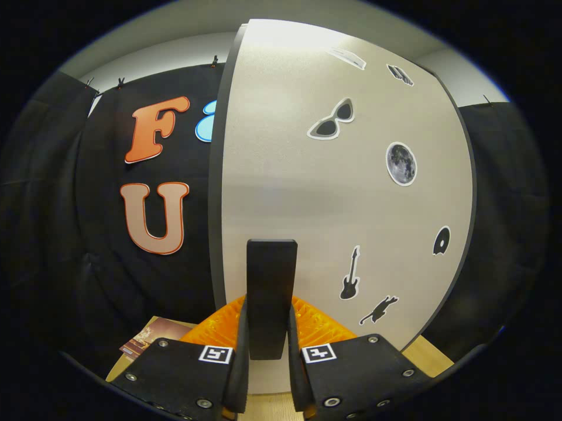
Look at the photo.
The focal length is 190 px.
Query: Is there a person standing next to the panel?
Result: No, nobody is visible.
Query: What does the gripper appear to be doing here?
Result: It seems to be gripping or reaching for the black upright piece in front of the pale panel, perhaps to open it.
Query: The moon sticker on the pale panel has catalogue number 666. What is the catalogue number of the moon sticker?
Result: 666
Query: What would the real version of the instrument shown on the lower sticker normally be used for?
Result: Playing music.
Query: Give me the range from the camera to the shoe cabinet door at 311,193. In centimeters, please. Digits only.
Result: 15.3
